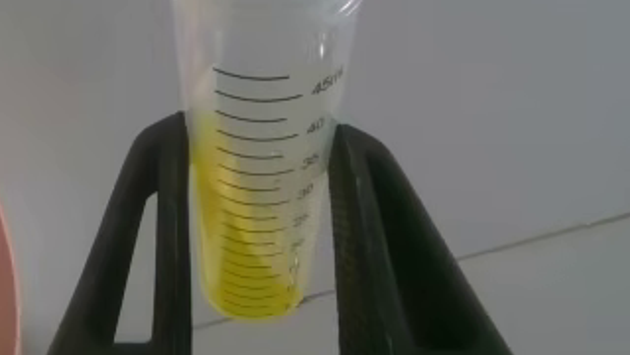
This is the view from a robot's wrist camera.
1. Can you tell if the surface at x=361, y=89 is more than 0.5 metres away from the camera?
Nope
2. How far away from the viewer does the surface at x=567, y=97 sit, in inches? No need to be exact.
14 inches
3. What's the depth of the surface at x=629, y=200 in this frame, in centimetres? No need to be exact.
41 centimetres
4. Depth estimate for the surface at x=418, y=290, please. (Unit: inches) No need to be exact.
4 inches
